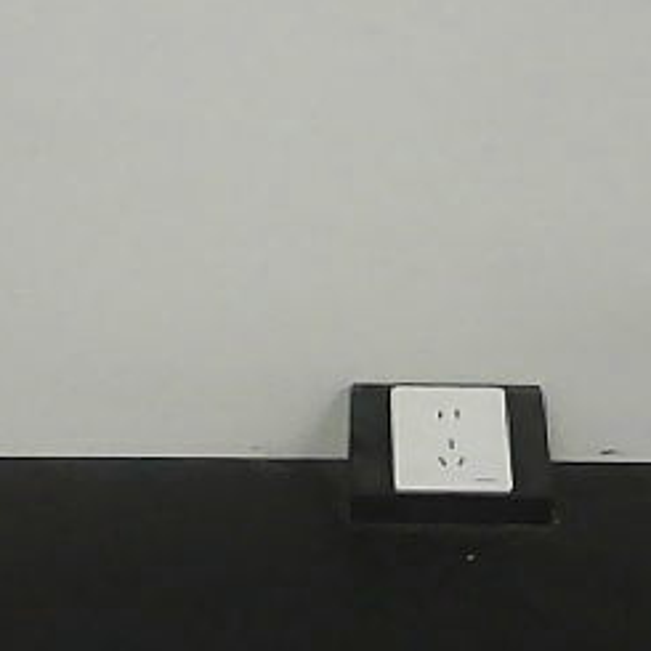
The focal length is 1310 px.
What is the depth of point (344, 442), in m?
1.023
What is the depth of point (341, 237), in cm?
95.3
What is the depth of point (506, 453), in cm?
94.5
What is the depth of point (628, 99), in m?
0.906
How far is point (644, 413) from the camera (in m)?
1.007
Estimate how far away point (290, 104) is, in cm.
91.3
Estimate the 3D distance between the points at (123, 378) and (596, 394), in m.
0.362
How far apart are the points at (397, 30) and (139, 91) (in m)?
0.183
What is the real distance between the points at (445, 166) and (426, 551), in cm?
27.3
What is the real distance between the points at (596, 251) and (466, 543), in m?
0.231
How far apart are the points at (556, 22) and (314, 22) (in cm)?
16.4
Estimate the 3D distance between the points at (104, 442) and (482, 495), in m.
0.300
